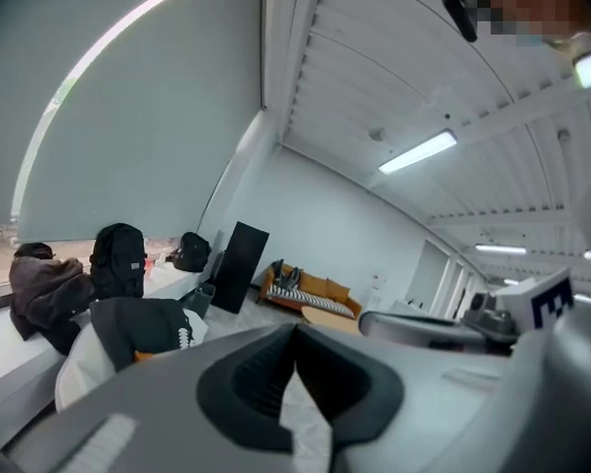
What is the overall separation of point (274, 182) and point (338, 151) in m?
1.286

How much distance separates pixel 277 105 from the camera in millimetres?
1899

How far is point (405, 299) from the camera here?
353.4cm

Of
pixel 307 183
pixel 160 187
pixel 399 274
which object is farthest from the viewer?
pixel 399 274

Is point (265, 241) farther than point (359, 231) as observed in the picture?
No

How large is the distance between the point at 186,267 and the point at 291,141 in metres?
2.744

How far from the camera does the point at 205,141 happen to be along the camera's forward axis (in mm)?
1186

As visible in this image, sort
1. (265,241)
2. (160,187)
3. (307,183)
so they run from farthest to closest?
(307,183)
(265,241)
(160,187)

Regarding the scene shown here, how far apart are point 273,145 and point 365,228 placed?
2376mm

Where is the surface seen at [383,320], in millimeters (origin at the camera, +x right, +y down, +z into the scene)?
(69, 66, 115)

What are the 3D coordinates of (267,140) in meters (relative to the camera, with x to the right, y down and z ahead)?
(-0.400, -1.381, 2.199)

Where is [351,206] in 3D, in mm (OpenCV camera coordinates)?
(1113, -588, 3219)

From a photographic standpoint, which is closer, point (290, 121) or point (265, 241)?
point (265, 241)

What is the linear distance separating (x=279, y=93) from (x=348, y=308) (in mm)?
3374

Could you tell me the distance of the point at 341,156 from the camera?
9.727ft

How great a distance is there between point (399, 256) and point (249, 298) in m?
3.289

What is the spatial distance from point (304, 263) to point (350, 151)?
2166 millimetres

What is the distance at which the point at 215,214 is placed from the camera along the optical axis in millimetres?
1866

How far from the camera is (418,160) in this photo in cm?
163.7

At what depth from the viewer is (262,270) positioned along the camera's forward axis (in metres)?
2.892

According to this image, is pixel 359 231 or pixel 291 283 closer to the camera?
pixel 291 283

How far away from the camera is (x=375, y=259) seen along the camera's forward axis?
332.7 centimetres

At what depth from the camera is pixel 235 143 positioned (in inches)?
70.61
